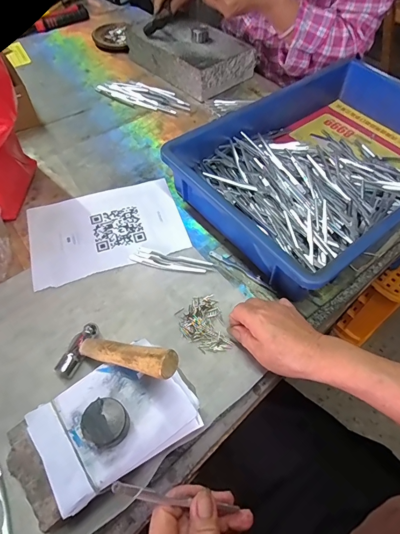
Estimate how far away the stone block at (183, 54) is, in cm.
72.8
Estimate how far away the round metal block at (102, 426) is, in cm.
30.5
